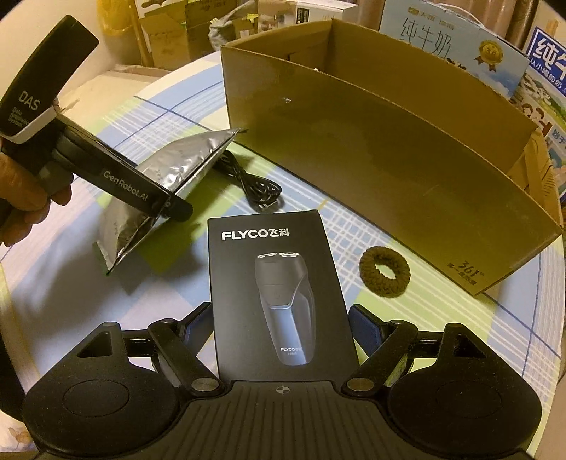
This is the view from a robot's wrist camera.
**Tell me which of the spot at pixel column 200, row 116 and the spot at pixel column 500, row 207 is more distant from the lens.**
The spot at pixel column 200, row 116

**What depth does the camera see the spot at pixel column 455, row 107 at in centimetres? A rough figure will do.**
26 cm

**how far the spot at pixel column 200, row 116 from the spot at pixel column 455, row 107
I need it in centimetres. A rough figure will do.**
35 cm

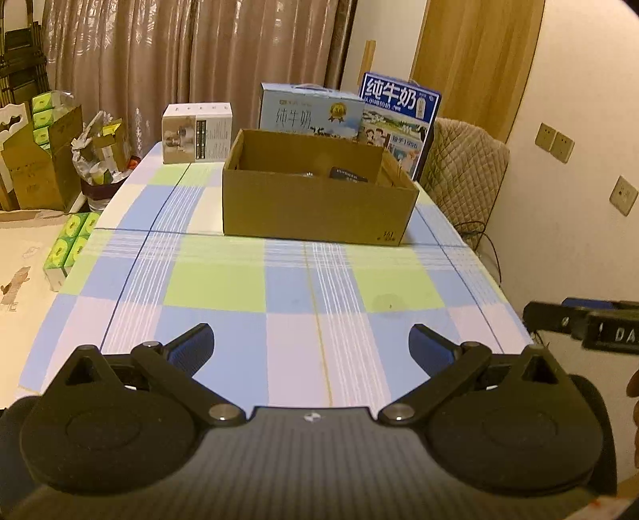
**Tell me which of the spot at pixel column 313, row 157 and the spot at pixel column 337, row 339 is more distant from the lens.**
The spot at pixel column 313, row 157

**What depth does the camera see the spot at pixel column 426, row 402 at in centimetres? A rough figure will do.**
6 cm

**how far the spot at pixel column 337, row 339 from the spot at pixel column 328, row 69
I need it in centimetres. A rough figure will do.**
147 cm

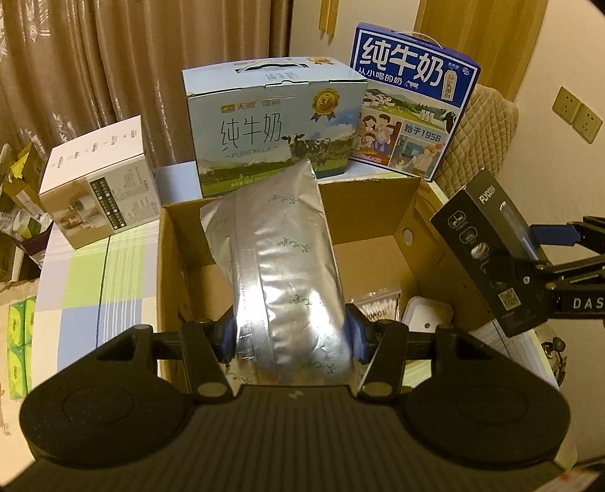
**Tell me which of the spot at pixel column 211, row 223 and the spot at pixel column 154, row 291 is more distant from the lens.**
The spot at pixel column 154, row 291

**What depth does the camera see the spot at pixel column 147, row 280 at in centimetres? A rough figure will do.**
35 cm

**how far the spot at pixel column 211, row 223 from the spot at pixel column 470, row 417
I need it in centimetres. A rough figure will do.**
14 cm

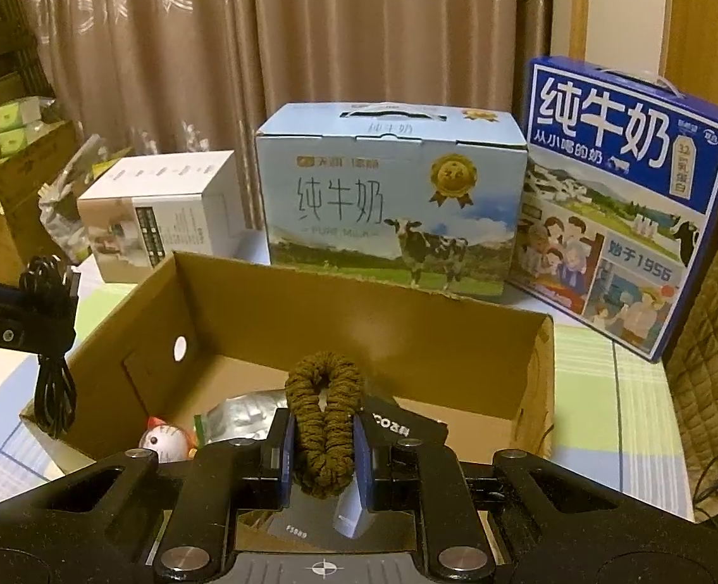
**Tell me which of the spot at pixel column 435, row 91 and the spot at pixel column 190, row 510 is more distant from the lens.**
The spot at pixel column 435, row 91

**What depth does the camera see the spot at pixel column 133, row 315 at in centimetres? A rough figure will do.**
36 cm

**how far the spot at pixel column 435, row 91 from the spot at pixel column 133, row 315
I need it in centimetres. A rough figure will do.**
112 cm

